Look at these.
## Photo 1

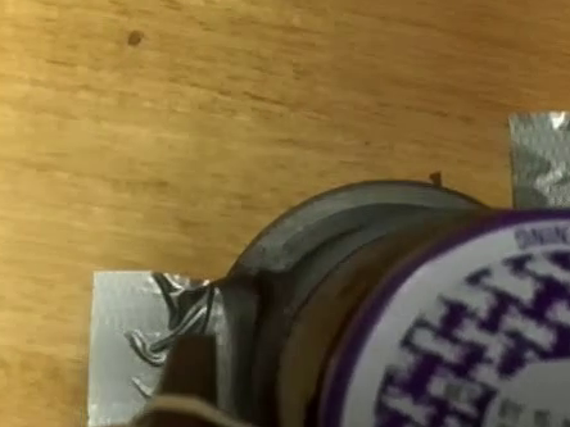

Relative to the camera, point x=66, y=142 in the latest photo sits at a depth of 26.1 cm.
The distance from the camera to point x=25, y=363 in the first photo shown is 25.6 cm.
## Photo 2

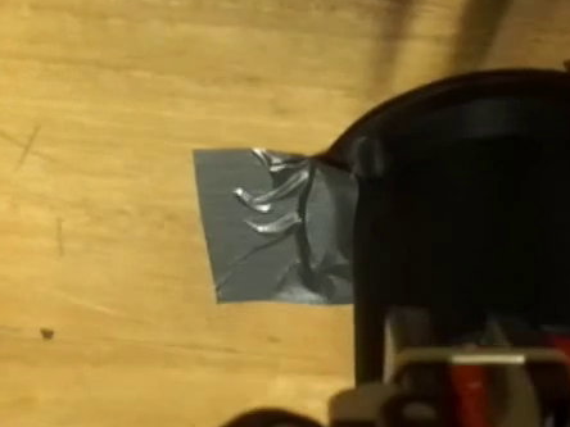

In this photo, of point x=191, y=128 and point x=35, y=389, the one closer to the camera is point x=191, y=128.
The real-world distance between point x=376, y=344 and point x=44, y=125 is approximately 10.5 cm.
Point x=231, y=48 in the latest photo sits 22.9 cm from the camera.
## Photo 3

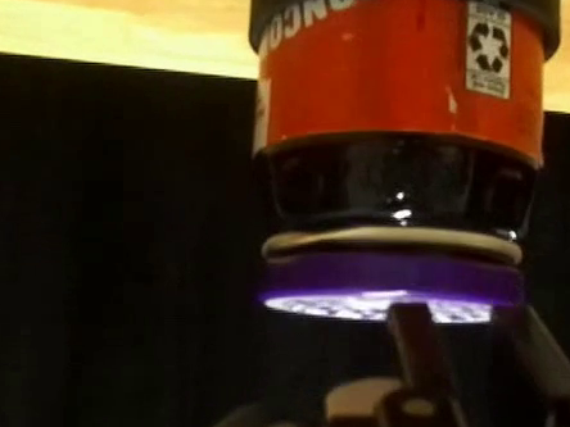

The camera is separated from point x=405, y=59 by 20.7 cm.
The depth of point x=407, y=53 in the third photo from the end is 26.9 cm.
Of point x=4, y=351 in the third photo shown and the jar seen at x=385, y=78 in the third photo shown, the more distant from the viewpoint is point x=4, y=351 in the third photo shown.
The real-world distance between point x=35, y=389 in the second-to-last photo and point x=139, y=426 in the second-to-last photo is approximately 4.7 cm.
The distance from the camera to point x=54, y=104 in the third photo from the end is 26.2 cm.
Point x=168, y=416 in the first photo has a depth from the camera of 12.7 cm.
